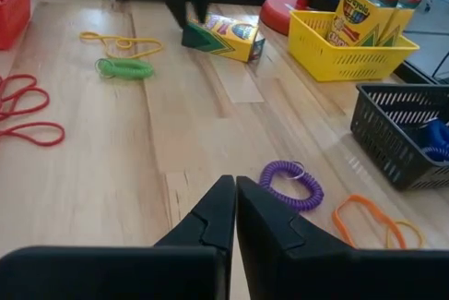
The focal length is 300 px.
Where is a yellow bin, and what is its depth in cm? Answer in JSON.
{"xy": [333, 63], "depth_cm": 37.8}
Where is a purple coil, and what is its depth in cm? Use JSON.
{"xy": [281, 166], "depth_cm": 26.6}
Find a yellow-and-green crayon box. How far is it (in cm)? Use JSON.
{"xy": [363, 14], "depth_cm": 38.5}
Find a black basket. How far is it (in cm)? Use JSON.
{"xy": [395, 106], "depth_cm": 33.0}
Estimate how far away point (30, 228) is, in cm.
19.7
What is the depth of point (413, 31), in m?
3.332
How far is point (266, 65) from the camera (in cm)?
41.9
